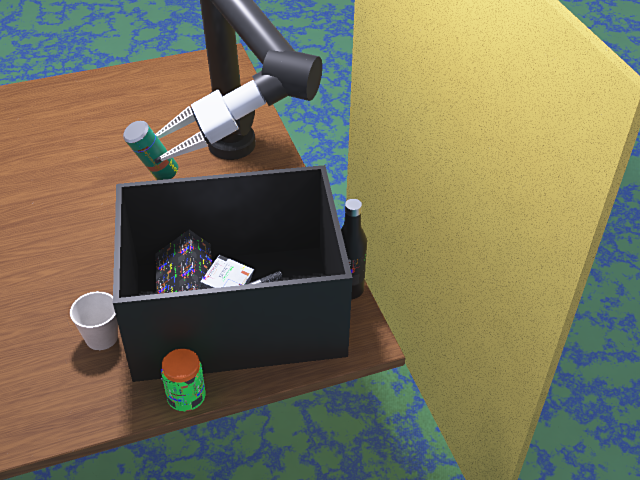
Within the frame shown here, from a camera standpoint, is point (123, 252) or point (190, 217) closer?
point (123, 252)

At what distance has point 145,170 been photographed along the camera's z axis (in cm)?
195.6

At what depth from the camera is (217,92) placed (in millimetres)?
1635

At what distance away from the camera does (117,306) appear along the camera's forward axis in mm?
1387

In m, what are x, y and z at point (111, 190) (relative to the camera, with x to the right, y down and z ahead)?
(-0.473, -0.112, 1.906)

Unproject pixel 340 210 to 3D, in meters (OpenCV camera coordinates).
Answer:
(0.079, -0.113, 3.229)

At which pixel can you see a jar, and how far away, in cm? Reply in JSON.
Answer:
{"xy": [183, 380], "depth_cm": 142.6}

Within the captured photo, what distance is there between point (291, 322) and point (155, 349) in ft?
0.80

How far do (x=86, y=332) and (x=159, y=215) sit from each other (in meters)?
0.27

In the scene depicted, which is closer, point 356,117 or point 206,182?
point 206,182

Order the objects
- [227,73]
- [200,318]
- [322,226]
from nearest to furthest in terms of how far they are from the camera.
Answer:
1. [200,318]
2. [322,226]
3. [227,73]

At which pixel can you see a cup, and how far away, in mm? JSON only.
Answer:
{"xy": [93, 315], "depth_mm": 1603}

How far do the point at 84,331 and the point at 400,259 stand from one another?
120.5 cm

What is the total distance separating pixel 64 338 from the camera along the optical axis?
1605 mm

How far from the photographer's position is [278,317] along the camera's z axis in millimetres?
1469

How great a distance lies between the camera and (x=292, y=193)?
166.0cm

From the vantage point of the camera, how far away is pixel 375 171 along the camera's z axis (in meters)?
2.56

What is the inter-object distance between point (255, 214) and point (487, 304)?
64.9 centimetres

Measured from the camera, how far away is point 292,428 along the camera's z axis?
8.339 ft
